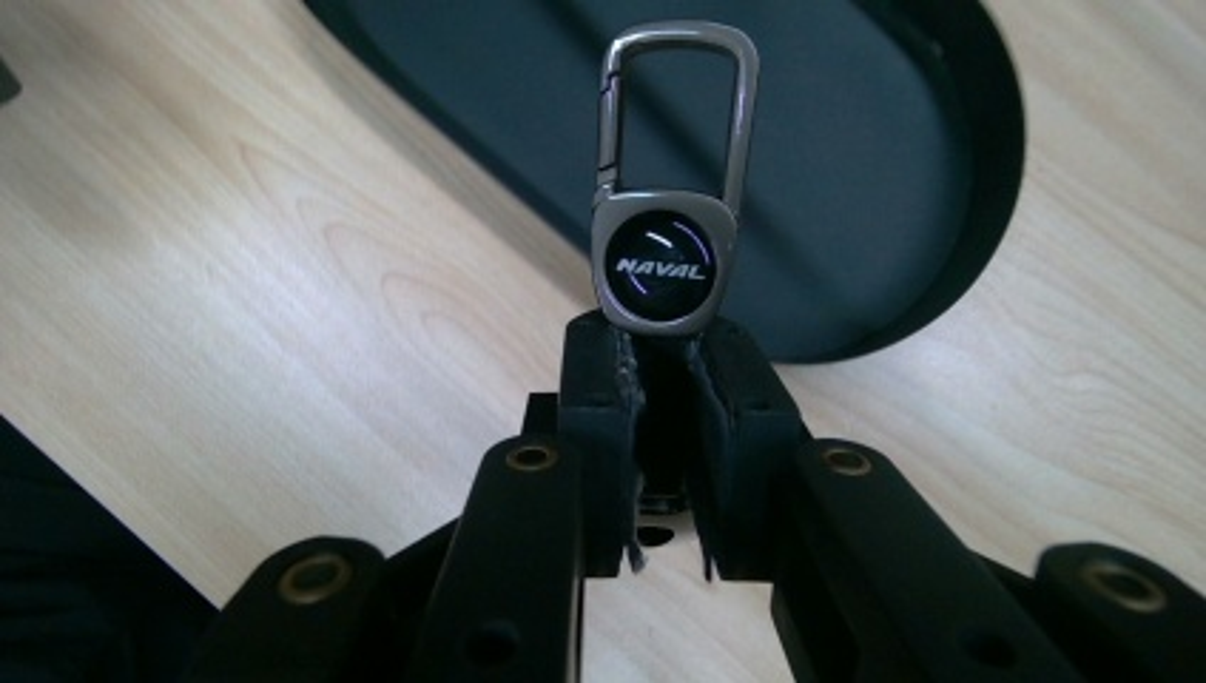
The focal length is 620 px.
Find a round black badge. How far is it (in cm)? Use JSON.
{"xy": [658, 263], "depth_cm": 8.0}
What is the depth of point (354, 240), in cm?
23.7
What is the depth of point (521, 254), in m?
0.24
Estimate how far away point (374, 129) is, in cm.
23.7
